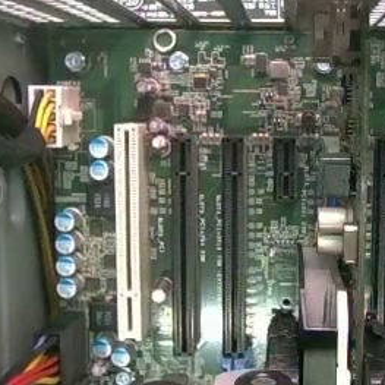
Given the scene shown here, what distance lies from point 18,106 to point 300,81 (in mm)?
110

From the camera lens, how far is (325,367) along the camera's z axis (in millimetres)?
124

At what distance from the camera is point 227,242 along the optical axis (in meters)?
0.24

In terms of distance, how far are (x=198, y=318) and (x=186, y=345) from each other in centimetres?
1.3

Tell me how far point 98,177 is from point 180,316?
0.07 meters

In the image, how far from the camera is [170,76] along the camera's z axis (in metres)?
0.23

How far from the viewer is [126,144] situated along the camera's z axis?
0.755 feet

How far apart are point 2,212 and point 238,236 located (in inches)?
3.48

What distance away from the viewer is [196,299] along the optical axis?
245 mm

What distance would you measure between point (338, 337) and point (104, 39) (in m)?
0.16

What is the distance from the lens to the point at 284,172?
0.23m

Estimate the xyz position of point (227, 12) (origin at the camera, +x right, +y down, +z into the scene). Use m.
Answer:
(0.012, -0.062, 0.195)

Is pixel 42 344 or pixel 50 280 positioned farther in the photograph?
pixel 50 280

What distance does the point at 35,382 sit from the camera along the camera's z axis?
0.22 m

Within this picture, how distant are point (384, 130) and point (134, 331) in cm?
12.8

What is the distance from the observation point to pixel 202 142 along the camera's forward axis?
237 mm

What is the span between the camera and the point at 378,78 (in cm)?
22.1

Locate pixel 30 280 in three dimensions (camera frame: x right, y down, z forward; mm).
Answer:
(-63, 34, 246)

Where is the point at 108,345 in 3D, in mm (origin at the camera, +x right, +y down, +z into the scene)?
(-33, 62, 249)
